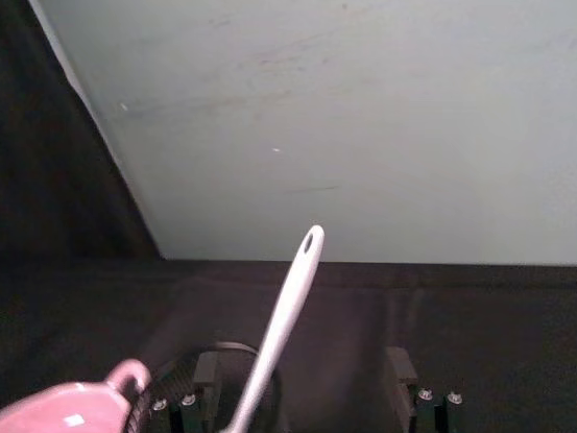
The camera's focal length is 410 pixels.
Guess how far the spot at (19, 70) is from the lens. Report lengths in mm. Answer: The depth is 793 millimeters.
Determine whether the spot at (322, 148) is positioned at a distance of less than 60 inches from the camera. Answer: yes
